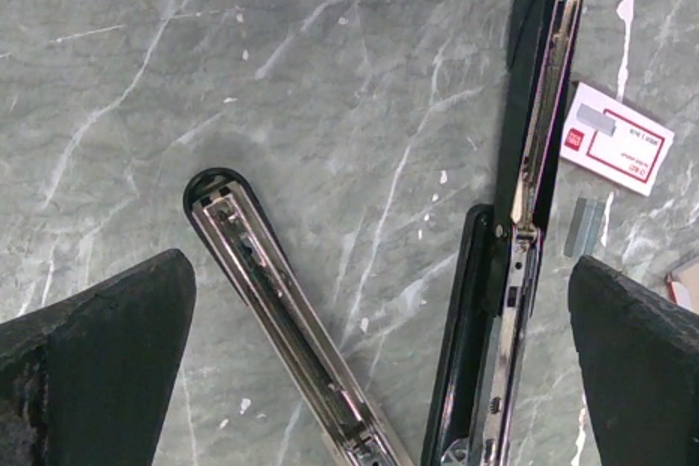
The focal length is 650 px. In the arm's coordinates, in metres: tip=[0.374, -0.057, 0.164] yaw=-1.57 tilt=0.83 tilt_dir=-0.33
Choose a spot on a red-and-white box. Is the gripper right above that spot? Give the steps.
Red-and-white box: pixel (615, 143)
Going straight down, the gripper lands at: (276, 185)
Error right in the picture ~ 0.175 m
Error up in the picture ~ 0.020 m
Picture right, in the arm's axes = (cos(yaw), sin(yaw)) = (cos(-1.57), sin(-1.57)) = (0.001, -1.000)
Picture up, in the arm's axes = (-sin(yaw), cos(yaw)) = (1.000, 0.001)
Move = error right * picture right + error up * picture up = 0.175 * (0.001, -1.000) + 0.020 * (1.000, 0.001) = (0.020, -0.175) m
Goal = tip + move = (0.374, -0.057) + (0.020, -0.175) = (0.394, -0.232) m
Length of the move = sqrt(0.020**2 + (-0.175)**2) = 0.176 m
Lined up (within 0.02 m)? 0.176 >= 0.02, so no
